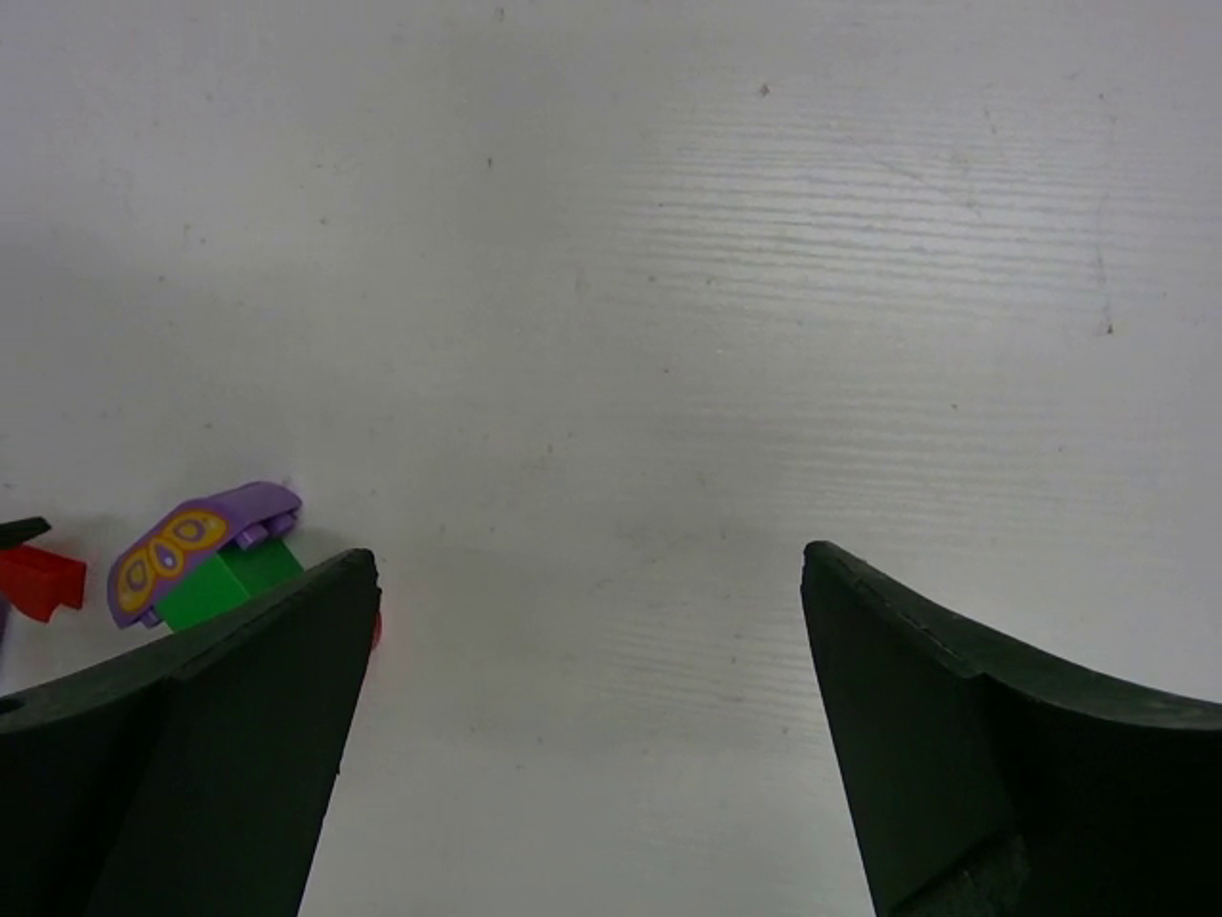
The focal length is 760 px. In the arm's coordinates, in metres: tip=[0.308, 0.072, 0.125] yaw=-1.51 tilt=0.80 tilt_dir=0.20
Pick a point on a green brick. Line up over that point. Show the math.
Green brick: pixel (231, 577)
Spot straight below the gripper: (644, 497)
Error right in the picture ≈ -0.127 m
Error up in the picture ≈ -0.022 m
Picture right, in the arm's axes = (cos(yaw), sin(yaw)) = (cos(-1.51), sin(-1.51)) = (0.061, -0.998)
Picture up, in the arm's axes = (-sin(yaw), cos(yaw)) = (0.998, 0.061)
Move = error right · picture right + error up · picture up = -0.127 · (0.061, -0.998) + (-0.022) · (0.998, 0.061) = (-0.030, 0.125) m
Goal = tip + move = (0.308, 0.072) + (-0.030, 0.125) = (0.278, 0.197) m
Length of the move = √((-0.030)² + 0.125²) = 0.129 m
Lined up already (within 0.02 m)? 0.129 ≥ 0.02, so no
